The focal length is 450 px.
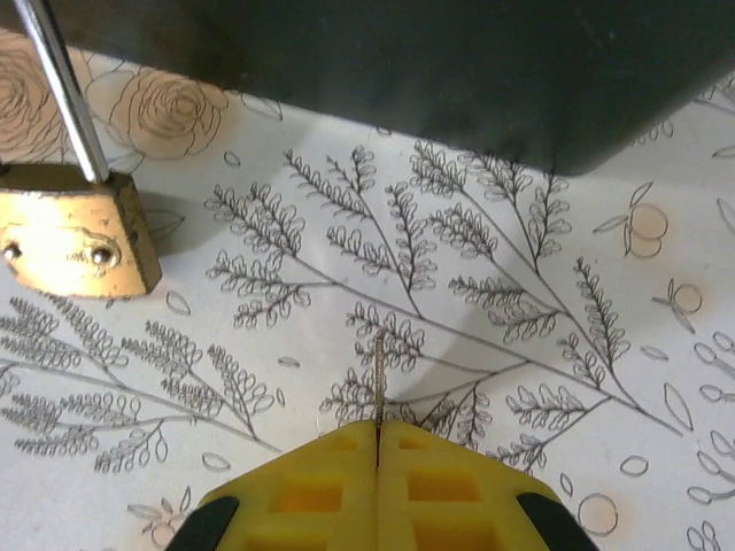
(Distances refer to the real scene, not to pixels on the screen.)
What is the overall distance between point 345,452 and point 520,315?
5.4 cm

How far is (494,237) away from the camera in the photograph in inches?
4.25

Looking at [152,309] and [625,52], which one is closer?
[625,52]

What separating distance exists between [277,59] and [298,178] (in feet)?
0.088

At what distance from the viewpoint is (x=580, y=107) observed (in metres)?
0.083

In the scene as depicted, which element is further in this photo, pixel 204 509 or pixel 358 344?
pixel 358 344

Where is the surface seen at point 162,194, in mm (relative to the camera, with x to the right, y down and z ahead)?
(-50, -19, 108)

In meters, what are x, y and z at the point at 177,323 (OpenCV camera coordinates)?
(-0.045, 0.011, 0.104)

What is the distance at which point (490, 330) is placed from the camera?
105 mm

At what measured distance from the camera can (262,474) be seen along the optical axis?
0.070 meters

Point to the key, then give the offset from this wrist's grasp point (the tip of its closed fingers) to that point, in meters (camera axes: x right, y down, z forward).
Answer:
(378,373), offset (0.001, -0.013, 0.010)

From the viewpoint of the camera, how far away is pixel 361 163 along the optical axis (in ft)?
0.360

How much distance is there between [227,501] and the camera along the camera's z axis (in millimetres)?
63

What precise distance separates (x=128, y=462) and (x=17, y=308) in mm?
44

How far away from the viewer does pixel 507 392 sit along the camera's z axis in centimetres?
10.3

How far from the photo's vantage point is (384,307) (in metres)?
0.105

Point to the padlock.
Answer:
(75, 241)
